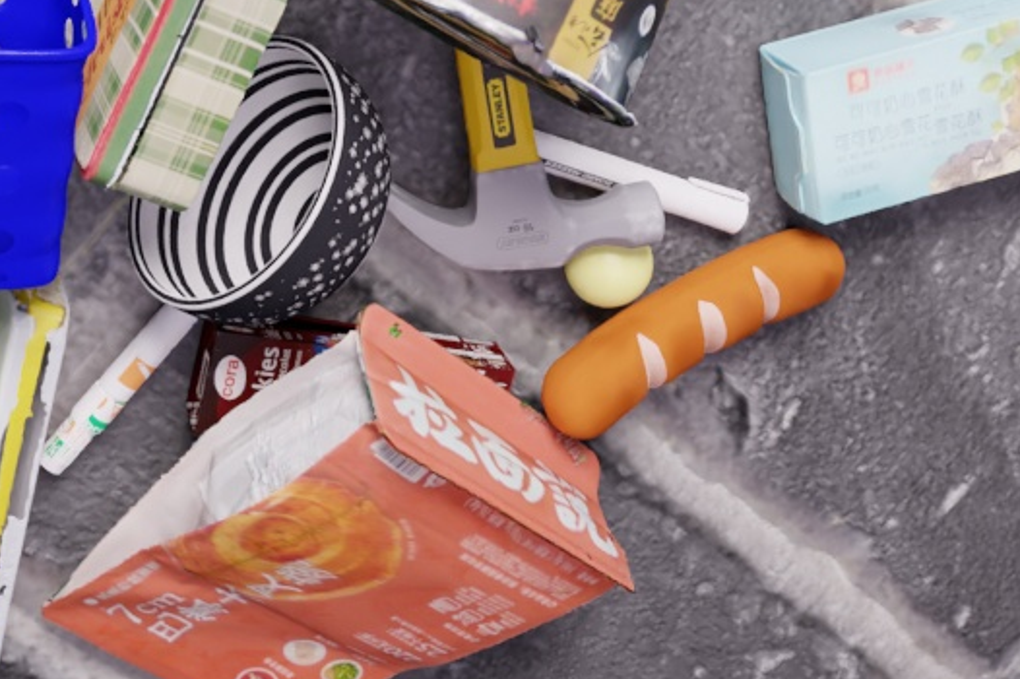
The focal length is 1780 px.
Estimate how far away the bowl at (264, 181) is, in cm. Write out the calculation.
Endpoints: (354, 78), (160, 303)
Actual span ~ 12.4 cm
Span in the image = sqrt((354 - 160)**2 + (303 - 78)**2) = 297 px
Depth = focal length * actual span / span in the image = 1780 * 12.4 / 297 = 74.3 cm
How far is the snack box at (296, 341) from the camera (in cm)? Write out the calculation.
Endpoints: (185, 400), (504, 352)
Actual span ~ 14.8 cm
Span in the image = sqrt((504 - 185)**2 + (400 - 352)**2) = 323 px
Depth = focal length * actual span / span in the image = 1780 * 14.8 / 323 = 81.6 cm
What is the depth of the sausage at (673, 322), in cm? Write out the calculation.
Endpoints: (544, 413), (835, 242)
Actual span ~ 15.5 cm
Span in the image = sqrt((835 - 544)**2 + (413 - 242)**2) = 338 px
Depth = focal length * actual span / span in the image = 1780 * 15.5 / 338 = 81.6 cm
